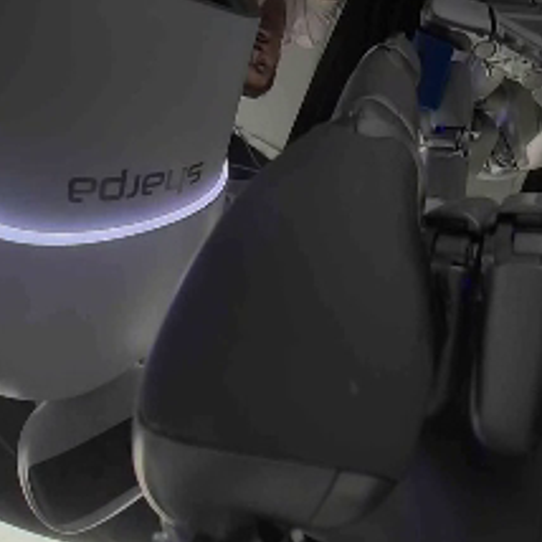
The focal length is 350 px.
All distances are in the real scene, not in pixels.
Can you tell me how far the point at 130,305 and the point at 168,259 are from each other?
44 mm

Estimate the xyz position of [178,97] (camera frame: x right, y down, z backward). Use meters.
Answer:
(-0.063, -0.084, -0.206)

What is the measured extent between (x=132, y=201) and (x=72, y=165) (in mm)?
48

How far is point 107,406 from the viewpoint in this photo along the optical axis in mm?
319

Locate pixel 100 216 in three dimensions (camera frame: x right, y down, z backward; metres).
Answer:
(-0.109, -0.022, -0.209)

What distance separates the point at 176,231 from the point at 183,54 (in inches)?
4.39

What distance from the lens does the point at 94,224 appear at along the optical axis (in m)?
0.209

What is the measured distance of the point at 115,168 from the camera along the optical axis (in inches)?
7.87

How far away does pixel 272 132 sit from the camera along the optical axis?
59.74 inches

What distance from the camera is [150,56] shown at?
0.176 m

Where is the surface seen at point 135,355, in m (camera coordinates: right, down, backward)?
(-0.128, 0.067, -0.321)

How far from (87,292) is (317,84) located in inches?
53.14

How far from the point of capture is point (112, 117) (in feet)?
0.595

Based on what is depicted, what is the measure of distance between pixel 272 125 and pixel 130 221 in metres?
1.366

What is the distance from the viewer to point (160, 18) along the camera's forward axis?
0.167 m

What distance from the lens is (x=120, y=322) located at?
0.281 metres

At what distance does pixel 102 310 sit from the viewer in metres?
0.258

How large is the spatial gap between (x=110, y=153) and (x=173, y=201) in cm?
6.4
